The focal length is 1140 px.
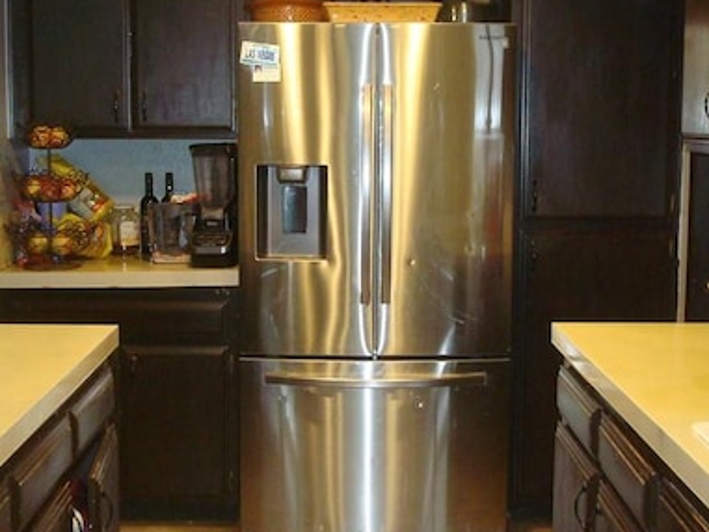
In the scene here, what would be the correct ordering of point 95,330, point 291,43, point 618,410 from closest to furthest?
point 618,410, point 95,330, point 291,43

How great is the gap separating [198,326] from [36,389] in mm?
1694

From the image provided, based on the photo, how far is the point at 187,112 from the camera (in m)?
4.09

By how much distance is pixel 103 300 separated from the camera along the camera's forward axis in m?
3.86

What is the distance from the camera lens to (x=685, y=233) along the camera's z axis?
154 inches

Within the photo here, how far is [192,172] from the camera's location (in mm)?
4406

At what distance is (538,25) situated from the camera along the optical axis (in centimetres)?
384

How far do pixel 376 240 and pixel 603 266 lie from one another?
0.86 m

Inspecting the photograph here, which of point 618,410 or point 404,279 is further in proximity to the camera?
point 404,279

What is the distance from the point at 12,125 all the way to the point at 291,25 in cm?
118

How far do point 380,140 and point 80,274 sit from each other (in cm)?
111

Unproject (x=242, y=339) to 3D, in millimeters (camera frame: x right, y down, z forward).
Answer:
(-363, 239, 3729)

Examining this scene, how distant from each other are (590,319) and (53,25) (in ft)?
7.05

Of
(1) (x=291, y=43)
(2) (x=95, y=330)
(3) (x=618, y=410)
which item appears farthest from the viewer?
(1) (x=291, y=43)

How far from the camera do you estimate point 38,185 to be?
13.2 ft

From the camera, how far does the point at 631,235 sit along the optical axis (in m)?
3.94

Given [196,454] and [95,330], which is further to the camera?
[196,454]

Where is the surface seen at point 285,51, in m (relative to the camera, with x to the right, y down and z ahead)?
(-0.21, -0.67, 3.54)

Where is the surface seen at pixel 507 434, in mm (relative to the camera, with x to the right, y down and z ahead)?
(503, 555, 3774)

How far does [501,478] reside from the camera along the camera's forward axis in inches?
148

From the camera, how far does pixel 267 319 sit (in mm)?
3691

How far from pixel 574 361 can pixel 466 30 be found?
4.24 feet

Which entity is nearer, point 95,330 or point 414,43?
point 95,330
